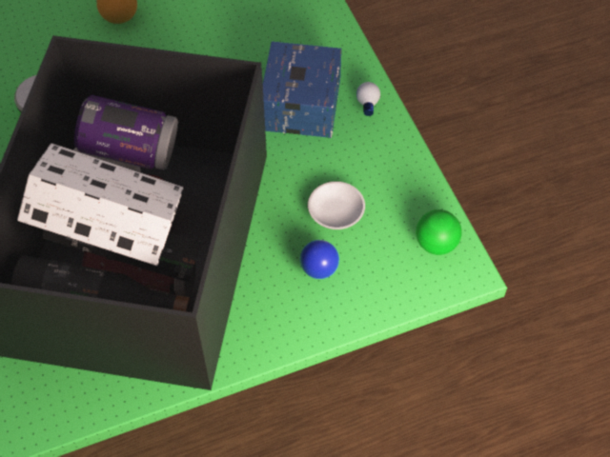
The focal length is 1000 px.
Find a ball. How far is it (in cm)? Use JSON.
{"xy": [438, 231], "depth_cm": 142.1}
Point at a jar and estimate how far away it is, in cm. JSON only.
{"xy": [125, 132], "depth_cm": 133.6}
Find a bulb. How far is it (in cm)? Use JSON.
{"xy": [368, 97], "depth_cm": 159.1}
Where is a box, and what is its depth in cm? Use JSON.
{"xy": [301, 89], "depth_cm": 154.1}
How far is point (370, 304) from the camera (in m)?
1.430
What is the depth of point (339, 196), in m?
1.522
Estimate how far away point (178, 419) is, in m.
2.149
